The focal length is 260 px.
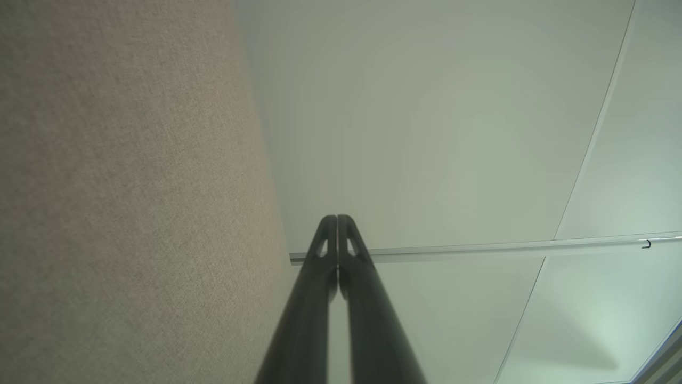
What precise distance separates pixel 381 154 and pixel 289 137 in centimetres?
25.4

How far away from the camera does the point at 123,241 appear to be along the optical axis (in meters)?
0.16

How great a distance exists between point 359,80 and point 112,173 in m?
0.58

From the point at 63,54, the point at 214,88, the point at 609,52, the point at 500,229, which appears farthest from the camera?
the point at 500,229

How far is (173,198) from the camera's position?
0.661ft

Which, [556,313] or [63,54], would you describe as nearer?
[63,54]

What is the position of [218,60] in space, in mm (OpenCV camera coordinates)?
(-142, -166, 294)

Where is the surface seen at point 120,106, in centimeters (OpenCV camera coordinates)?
(-13.9, -6.1, 15.7)

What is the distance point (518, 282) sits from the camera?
84.1 cm

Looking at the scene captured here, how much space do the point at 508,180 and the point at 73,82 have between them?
32.64 inches

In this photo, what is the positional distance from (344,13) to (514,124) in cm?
48.6

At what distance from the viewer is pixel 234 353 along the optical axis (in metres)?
0.28

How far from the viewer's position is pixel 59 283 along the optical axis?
0.12 m

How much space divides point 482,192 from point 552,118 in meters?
0.24

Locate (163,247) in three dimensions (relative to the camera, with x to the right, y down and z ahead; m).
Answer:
(-0.132, 0.033, 0.189)

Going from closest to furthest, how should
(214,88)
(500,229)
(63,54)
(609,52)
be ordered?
(63,54)
(214,88)
(609,52)
(500,229)

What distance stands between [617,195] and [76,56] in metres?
1.07

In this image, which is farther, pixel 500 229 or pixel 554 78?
pixel 500 229

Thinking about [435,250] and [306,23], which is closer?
[306,23]

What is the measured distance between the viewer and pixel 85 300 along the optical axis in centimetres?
13.4

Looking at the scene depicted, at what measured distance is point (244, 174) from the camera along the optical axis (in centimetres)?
33.7

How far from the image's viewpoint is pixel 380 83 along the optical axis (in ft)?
2.05

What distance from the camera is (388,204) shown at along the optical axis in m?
0.76
